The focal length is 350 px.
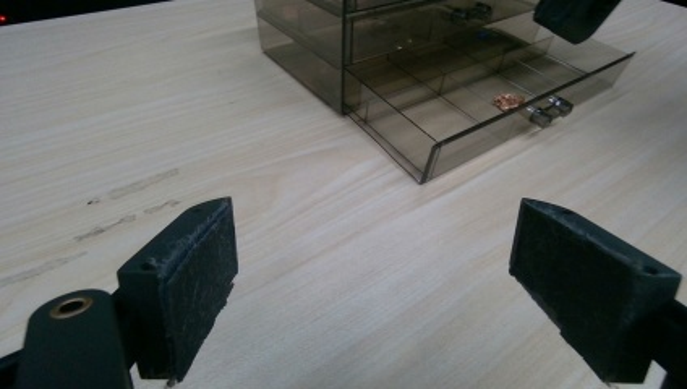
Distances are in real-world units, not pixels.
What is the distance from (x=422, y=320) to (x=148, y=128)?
0.216 m

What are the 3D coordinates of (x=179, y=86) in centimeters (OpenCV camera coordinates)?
(-13.1, -8.6, 27.9)

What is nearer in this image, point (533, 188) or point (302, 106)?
point (533, 188)

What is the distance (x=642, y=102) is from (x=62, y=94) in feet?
1.512

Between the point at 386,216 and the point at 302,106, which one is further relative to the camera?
the point at 302,106

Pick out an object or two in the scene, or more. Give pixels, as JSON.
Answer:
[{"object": "trinket", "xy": [509, 101]}]

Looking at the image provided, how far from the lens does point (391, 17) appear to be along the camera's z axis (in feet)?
0.754

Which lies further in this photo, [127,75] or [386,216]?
[127,75]

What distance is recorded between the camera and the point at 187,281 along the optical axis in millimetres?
69

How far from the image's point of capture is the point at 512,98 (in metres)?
0.281

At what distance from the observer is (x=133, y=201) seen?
198mm

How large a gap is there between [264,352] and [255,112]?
17.2 cm

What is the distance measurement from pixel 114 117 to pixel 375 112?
0.609 ft

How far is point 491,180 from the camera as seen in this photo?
0.219 m

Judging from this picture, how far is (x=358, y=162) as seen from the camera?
226 mm

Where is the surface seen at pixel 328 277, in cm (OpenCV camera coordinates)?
(-0.8, 4.0, 17.0)

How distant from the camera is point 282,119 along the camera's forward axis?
0.255 metres

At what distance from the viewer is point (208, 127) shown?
0.245 meters
